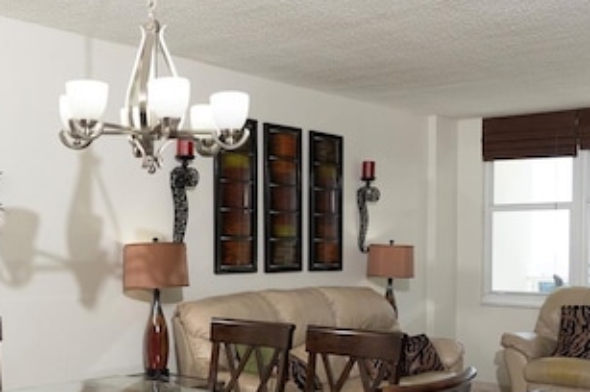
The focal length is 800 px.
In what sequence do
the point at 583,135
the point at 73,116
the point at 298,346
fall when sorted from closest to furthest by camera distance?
the point at 73,116 → the point at 298,346 → the point at 583,135

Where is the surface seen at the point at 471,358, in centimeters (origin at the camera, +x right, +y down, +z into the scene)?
(158, 146, 711)

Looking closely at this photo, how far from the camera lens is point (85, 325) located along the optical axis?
168 inches

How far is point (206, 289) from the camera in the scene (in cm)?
502

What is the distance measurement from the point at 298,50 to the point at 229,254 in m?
1.38

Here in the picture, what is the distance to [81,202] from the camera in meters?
4.30

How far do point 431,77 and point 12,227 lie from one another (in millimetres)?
2914

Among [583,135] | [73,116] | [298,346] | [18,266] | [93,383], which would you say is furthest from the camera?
[583,135]

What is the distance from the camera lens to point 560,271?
6.80m

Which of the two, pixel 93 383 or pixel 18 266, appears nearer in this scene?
pixel 93 383

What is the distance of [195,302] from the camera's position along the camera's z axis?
4620mm

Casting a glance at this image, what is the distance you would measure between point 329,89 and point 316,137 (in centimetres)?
35

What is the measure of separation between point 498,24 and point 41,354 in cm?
288

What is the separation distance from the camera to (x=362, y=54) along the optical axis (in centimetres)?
480

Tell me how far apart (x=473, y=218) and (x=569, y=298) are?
130cm

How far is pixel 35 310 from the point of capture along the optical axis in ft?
13.2

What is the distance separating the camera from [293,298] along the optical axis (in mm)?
5152

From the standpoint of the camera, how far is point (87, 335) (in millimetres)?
4266

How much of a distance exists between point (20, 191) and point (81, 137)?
1.59m

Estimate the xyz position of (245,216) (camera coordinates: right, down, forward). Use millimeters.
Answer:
(-333, 138, 5296)

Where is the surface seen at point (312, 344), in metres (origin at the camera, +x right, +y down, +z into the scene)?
(0.07, 0.61, 3.26)

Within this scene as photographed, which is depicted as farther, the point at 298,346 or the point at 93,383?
the point at 298,346

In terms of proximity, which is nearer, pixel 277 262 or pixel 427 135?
pixel 277 262
